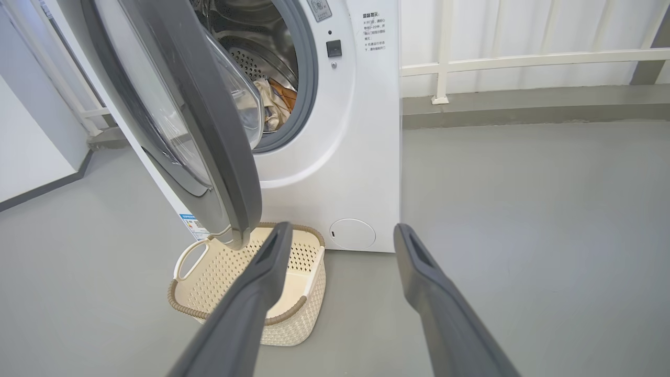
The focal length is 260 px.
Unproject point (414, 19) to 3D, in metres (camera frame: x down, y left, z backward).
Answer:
(-0.649, -0.307, -0.972)

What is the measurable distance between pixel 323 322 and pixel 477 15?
46.67 inches

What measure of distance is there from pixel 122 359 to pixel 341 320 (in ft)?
1.490

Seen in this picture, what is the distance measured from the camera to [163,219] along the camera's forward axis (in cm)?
88.4

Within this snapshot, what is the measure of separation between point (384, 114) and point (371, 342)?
0.392m

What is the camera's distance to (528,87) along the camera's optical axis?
1137mm

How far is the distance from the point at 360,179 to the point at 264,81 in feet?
0.942

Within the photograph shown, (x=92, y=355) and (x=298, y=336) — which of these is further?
(x=92, y=355)

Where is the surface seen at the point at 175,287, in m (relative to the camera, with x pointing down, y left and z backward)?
(0.186, 0.297, -0.472)

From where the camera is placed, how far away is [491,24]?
0.974 m

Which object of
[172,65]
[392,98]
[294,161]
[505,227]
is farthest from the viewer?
[505,227]

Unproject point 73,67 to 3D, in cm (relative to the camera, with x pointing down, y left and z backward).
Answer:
(-63.6, 138.1, -128.4)

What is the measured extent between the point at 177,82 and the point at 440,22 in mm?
1098

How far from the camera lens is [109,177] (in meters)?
1.256

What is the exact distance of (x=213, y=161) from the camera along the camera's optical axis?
19.3 centimetres

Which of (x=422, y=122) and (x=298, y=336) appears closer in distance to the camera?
(x=298, y=336)

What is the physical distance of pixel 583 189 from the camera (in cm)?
68.2

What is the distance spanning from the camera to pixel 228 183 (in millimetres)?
204

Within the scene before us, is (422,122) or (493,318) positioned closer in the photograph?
(493,318)

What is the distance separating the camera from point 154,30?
0.490ft

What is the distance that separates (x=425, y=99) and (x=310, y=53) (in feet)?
2.970

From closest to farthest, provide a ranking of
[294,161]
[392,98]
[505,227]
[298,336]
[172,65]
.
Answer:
1. [172,65]
2. [392,98]
3. [298,336]
4. [294,161]
5. [505,227]

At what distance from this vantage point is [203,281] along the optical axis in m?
0.535
